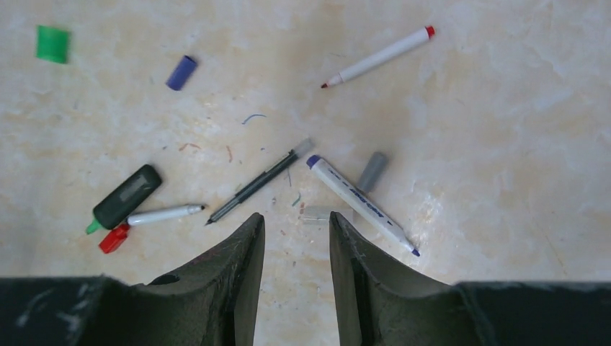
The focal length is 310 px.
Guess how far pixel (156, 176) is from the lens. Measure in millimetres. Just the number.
284
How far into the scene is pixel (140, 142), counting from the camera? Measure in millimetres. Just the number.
292
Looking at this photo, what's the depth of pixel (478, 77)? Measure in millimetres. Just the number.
220
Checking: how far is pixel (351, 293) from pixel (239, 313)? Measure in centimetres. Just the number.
3.0
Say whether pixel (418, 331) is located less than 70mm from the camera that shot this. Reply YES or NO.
YES
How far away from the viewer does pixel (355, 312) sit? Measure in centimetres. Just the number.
7.6
